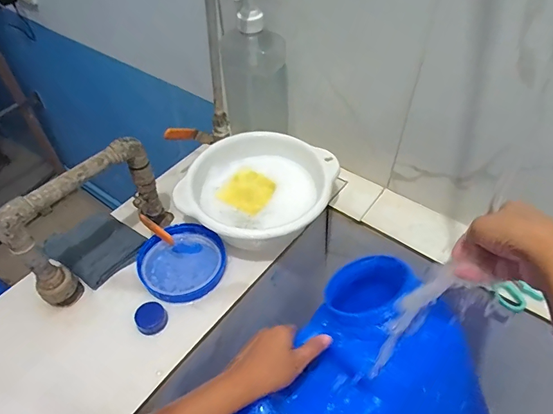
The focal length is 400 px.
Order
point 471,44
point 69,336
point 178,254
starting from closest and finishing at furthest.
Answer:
point 471,44 → point 69,336 → point 178,254

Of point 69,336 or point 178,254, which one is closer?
point 69,336

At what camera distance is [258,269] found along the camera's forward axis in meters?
0.57

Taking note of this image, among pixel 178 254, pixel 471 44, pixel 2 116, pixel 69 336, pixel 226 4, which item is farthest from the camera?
pixel 2 116

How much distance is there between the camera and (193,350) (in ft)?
1.60

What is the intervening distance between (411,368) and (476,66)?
0.35 metres

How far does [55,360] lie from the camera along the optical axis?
19.37 inches

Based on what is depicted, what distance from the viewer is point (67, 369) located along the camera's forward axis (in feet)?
1.61

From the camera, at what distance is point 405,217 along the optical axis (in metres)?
0.63

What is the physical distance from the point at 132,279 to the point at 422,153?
17.50 inches

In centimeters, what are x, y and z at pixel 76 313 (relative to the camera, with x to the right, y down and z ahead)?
(-26.8, 14.3, 52.0)

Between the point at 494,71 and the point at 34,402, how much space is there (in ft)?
2.21

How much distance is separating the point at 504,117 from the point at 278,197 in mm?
303

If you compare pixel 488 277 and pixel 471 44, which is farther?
pixel 471 44

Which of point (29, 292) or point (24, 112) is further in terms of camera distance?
point (24, 112)

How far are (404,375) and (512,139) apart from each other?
12.10 inches

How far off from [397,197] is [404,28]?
0.25 meters

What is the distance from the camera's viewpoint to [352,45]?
0.56m

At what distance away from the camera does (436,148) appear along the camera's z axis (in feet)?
1.83

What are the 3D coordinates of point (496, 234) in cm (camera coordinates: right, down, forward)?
(18.0, 2.3, 33.2)

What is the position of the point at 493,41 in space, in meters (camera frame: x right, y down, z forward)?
(0.233, -0.178, 0.445)

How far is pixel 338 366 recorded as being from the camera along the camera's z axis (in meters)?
0.48

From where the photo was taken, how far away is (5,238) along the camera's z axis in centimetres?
41.7
